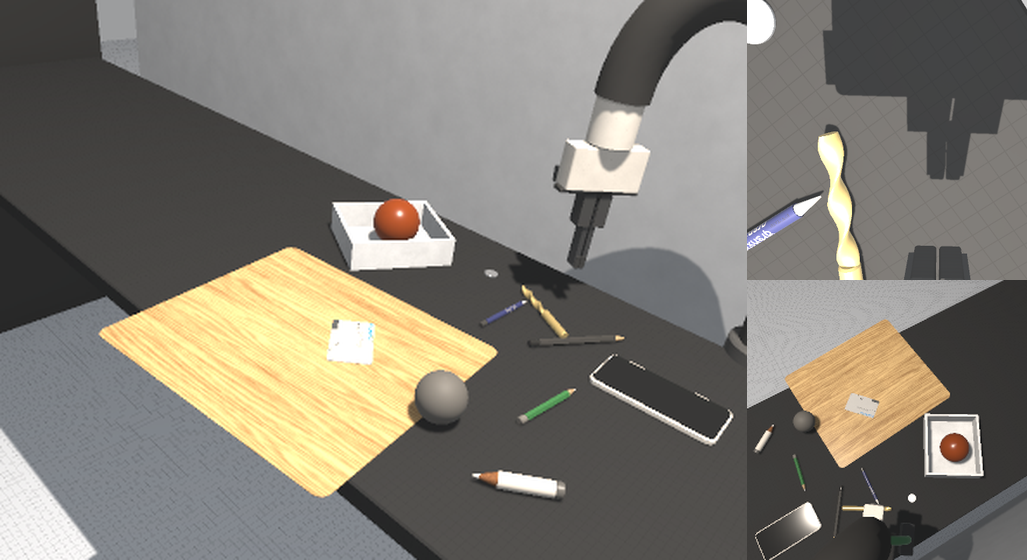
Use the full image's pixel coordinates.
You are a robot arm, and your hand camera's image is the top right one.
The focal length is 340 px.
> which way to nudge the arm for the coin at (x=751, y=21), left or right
Left.
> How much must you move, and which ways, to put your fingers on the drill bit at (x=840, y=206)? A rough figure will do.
46 millimetres left, 0 millimetres up, 55 millimetres forward.
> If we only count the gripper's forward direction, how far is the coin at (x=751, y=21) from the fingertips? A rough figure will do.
58 millimetres.
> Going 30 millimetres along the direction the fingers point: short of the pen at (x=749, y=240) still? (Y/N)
Y.
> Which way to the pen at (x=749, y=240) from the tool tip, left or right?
Left.
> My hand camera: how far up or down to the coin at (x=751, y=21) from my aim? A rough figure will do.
83 millimetres up.
